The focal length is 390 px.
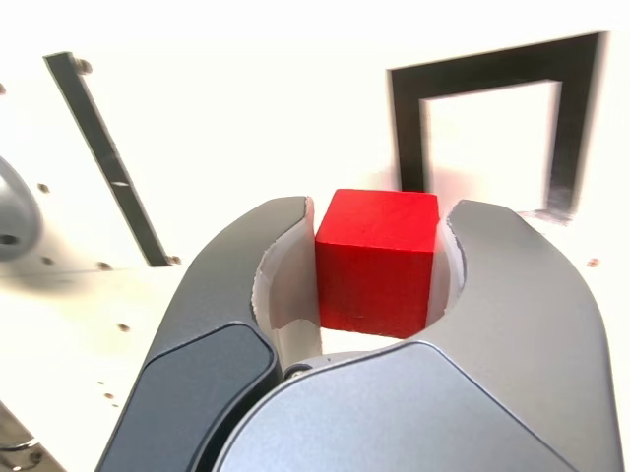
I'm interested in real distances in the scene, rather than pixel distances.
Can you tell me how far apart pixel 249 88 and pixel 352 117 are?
5.9 centimetres

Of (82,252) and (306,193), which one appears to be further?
(82,252)

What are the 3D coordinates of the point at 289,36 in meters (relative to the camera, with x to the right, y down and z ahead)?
(-0.011, -0.101, 0.193)

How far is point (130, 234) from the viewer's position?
0.279m

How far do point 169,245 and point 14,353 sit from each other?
0.834 feet

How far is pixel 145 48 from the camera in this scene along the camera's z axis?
208 mm

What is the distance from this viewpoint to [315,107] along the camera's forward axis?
21.0 centimetres

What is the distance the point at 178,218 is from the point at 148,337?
0.450 ft

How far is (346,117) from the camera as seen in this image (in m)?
0.209

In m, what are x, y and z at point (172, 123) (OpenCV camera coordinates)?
(-0.083, -0.067, 0.228)

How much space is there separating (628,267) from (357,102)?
0.189 meters

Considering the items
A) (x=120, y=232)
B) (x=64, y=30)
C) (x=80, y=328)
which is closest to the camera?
(x=64, y=30)

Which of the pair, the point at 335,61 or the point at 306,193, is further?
the point at 306,193

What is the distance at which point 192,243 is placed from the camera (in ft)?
0.899

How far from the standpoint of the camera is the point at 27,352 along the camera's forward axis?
383 mm

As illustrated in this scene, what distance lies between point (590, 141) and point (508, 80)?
0.054m

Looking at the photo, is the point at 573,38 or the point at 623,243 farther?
the point at 623,243

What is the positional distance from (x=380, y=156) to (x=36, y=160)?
0.230 meters

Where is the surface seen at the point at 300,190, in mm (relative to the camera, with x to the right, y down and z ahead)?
(-7, -28, 237)

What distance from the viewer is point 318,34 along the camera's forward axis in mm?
191

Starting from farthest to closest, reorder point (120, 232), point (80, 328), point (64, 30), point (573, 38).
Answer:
point (80, 328), point (120, 232), point (64, 30), point (573, 38)

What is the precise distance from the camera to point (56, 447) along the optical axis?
488mm

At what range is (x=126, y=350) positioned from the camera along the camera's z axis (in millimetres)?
354
